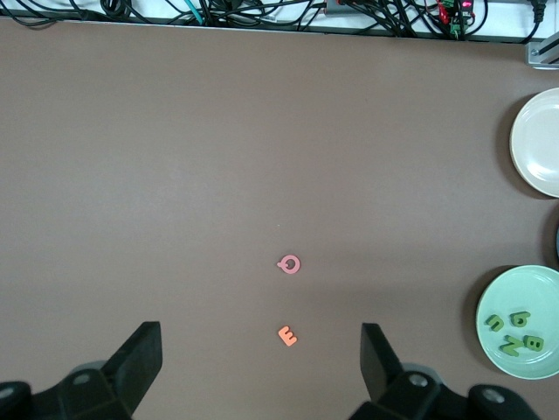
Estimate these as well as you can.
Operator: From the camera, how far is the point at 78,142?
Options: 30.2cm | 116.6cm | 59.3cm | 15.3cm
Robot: 59.3cm
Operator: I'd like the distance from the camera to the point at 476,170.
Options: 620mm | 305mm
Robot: 620mm
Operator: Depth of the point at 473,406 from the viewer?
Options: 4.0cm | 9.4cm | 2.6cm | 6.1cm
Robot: 9.4cm
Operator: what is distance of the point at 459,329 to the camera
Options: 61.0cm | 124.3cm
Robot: 61.0cm
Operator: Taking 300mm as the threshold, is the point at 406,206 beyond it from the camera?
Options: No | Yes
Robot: Yes
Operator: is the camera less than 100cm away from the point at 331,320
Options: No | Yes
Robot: Yes
